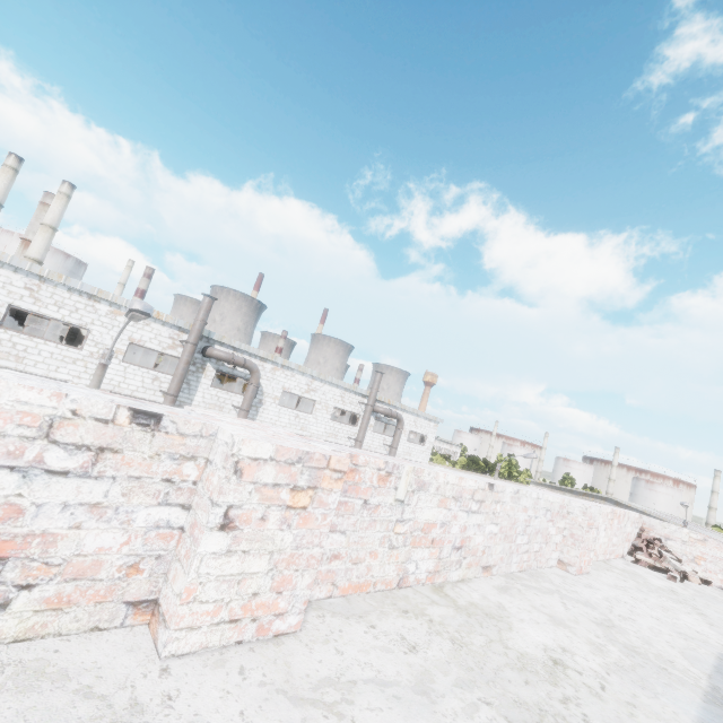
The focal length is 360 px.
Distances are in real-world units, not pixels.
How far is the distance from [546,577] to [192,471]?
3867 millimetres

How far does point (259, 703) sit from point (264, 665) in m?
0.17

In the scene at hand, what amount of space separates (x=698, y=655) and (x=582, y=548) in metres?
1.40

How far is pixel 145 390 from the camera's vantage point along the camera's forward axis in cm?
1850

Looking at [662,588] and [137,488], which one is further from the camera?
[662,588]

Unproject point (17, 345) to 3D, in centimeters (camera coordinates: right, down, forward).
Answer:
(-1453, -69, 1527)

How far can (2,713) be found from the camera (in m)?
0.95

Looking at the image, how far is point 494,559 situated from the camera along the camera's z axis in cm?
326

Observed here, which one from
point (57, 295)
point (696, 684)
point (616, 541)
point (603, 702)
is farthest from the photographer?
point (57, 295)

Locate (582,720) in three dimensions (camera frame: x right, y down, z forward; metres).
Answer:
(1.00, 1.63, 1.64)

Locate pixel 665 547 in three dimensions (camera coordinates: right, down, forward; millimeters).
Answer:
(5705, 3482, 6773)

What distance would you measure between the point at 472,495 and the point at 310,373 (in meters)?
22.1

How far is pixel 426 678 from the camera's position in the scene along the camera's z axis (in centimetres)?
160

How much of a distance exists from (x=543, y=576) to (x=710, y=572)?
17.4 ft

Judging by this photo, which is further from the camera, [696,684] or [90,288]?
[90,288]

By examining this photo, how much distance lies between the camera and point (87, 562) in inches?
50.0

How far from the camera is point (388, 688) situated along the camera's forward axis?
1466 millimetres

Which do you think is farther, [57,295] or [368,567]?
[57,295]

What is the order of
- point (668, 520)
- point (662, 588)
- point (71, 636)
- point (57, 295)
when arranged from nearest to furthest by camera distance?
point (71, 636), point (662, 588), point (57, 295), point (668, 520)

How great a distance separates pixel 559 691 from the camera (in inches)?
71.1

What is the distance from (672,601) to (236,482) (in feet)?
18.7

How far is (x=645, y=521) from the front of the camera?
7.25 metres

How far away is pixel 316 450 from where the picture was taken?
1.71 metres
